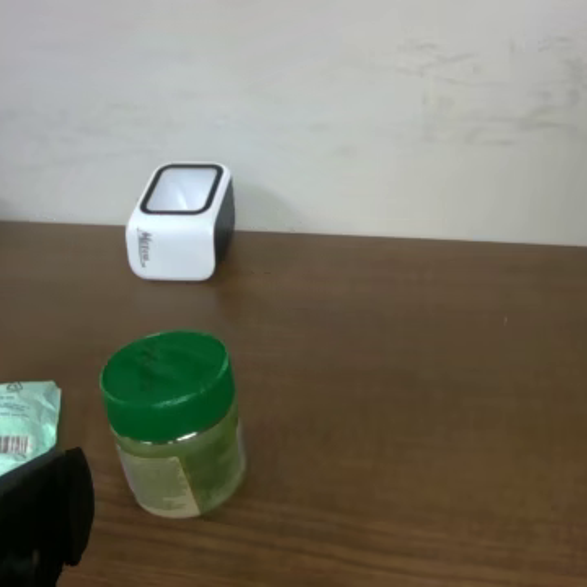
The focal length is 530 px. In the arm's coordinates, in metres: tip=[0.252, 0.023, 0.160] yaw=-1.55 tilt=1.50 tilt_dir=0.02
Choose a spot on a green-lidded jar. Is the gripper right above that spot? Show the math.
Green-lidded jar: pixel (167, 380)
Where the gripper would land: below the image
Gap right in the image ≈ -0.088 m
Gap up in the image ≈ 0.141 m
Image right, in the arm's axes = (cos(yaw), sin(yaw)) = (cos(-1.55), sin(-1.55)) = (0.021, -1.000)
Image up, in the arm's axes = (-sin(yaw), cos(yaw)) = (1.000, 0.021)
Move = gap right × image right + gap up × image up = -0.088 × (0.021, -1.000) + 0.141 × (1.000, 0.021) = (0.139, 0.091) m
New position = tip + move = (0.252, 0.023) + (0.139, 0.091) = (0.391, 0.114) m
Distance to move = √(0.139² + 0.091²) = 0.166 m
Lined up (within 0.02 m)? 0.166 ≥ 0.02, so no
